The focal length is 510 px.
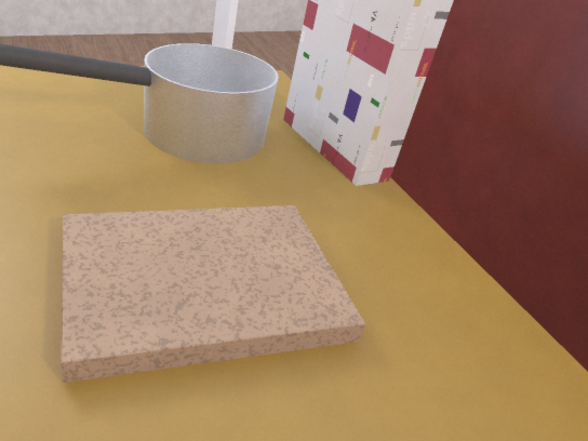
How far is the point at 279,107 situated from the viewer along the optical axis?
810mm

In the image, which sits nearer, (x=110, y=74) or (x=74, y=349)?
(x=74, y=349)

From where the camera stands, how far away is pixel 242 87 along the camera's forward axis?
724 mm

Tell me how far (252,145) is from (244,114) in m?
0.054

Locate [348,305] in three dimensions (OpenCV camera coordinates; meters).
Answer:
(0.045, 0.071, 0.437)

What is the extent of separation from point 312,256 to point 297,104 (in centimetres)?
32.3

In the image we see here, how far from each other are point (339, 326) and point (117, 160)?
0.339 metres

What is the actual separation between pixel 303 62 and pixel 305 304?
40.2cm

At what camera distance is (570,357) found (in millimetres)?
477

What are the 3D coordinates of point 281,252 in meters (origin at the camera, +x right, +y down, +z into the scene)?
(-0.012, 0.029, 0.476)

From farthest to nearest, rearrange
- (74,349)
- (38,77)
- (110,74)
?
1. (38,77)
2. (110,74)
3. (74,349)

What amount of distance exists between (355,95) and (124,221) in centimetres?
32.0

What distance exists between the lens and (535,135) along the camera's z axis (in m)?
0.735

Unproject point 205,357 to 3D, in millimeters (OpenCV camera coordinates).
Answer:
(-66, 102, 381)

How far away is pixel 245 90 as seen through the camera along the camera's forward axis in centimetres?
72.3

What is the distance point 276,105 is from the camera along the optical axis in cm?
81.5

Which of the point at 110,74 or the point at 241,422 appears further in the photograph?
the point at 110,74

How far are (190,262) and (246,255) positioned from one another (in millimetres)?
52

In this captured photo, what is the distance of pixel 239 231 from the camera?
0.488m

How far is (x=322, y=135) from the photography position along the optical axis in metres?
0.694

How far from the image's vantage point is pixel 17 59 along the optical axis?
0.498 metres

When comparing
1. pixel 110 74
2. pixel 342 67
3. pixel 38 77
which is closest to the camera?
pixel 110 74
